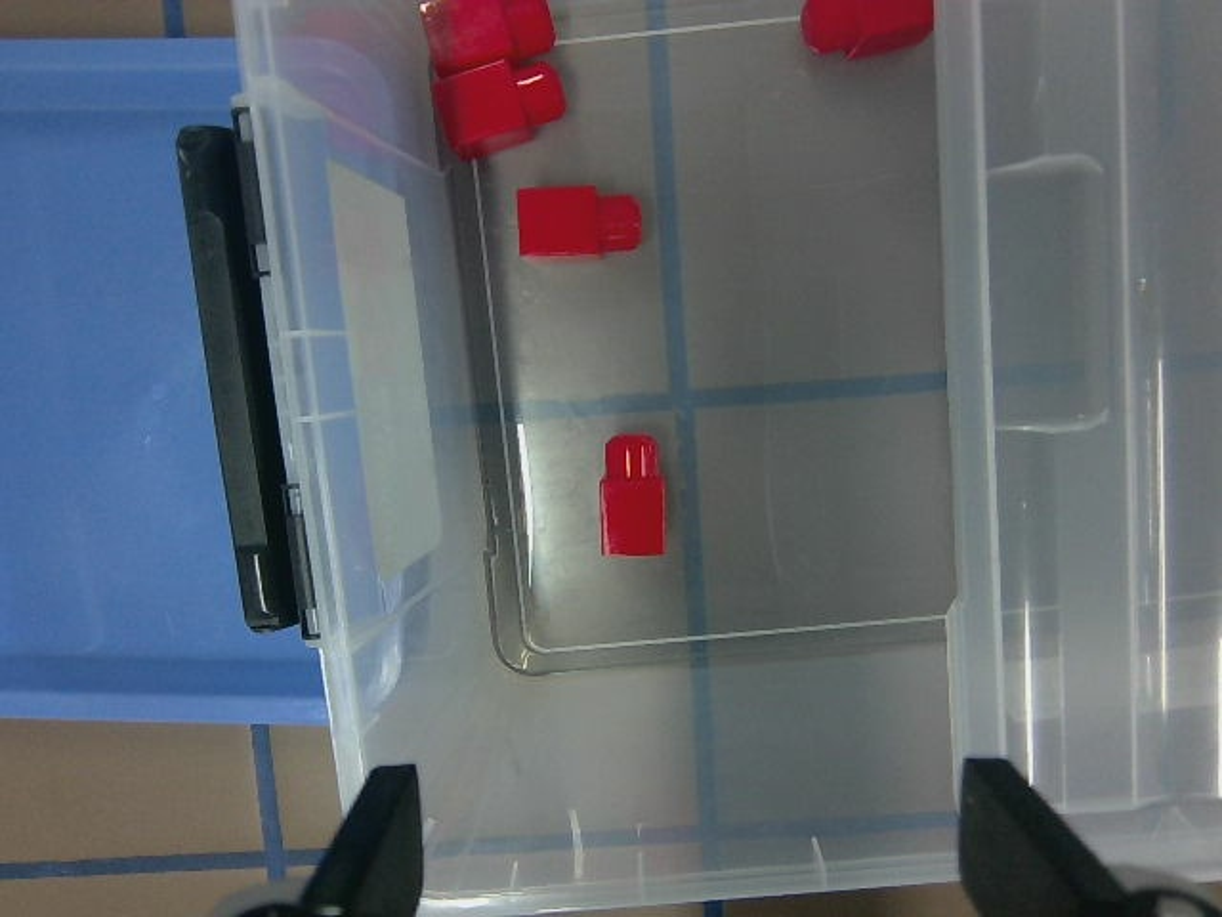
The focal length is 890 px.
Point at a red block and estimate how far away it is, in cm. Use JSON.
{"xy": [634, 488], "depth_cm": 42.3}
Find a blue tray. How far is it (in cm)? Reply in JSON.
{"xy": [121, 610], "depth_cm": 47.5}
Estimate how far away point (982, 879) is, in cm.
13.7
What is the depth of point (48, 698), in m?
0.469
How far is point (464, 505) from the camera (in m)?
0.434
